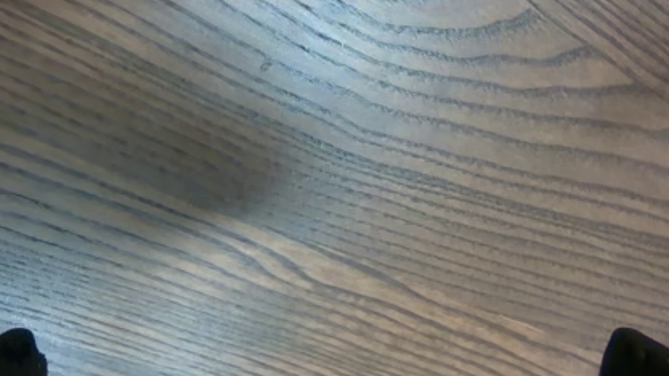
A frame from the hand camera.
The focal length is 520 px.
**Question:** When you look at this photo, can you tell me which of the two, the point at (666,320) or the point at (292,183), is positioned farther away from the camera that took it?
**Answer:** The point at (666,320) is farther.

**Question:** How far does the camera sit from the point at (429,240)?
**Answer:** Around 0.227 m.

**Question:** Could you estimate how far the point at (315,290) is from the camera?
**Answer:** About 0.218 m.

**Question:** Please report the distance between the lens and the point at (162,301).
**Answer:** 0.200 m or so.

